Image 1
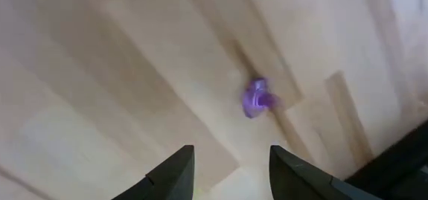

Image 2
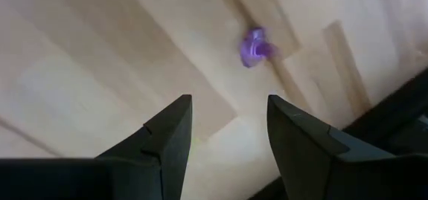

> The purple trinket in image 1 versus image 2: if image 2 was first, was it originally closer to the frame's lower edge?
no
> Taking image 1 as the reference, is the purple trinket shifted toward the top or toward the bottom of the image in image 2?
toward the top
